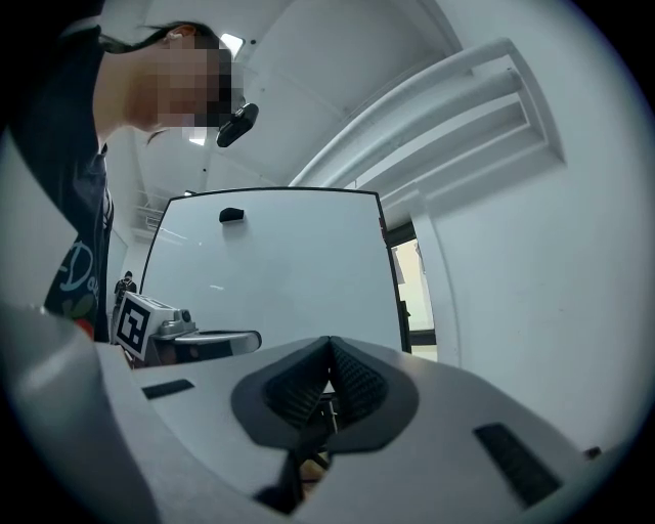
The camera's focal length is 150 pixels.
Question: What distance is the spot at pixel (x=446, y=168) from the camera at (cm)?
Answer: Somewhere near 77.5 cm.

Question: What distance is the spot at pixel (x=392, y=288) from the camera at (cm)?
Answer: Somewhere near 61.8 cm.

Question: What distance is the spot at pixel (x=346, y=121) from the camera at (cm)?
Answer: Somewhere near 154.4 cm.

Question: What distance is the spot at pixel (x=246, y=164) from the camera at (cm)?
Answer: Somewhere near 213.0 cm.

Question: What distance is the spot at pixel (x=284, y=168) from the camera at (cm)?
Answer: Somewhere near 228.1 cm.

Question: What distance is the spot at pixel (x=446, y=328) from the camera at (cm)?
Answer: Somewhere near 63.5 cm.

